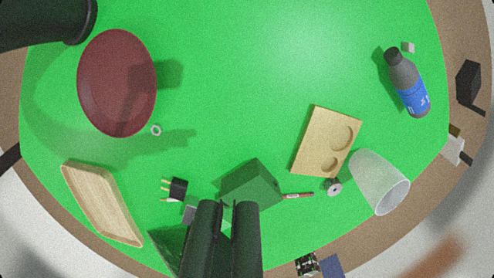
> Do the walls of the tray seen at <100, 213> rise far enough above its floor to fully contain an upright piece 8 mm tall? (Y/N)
Y
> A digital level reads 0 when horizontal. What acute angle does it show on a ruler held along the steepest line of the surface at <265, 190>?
1 deg
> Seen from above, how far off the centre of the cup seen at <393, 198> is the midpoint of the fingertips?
248 mm
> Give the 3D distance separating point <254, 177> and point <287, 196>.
109 mm
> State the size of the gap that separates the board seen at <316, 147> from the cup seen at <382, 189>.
20 mm
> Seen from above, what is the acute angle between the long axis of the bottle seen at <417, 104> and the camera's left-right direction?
34 deg
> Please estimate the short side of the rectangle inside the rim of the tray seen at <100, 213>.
174 mm
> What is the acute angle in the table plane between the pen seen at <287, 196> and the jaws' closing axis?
0 deg
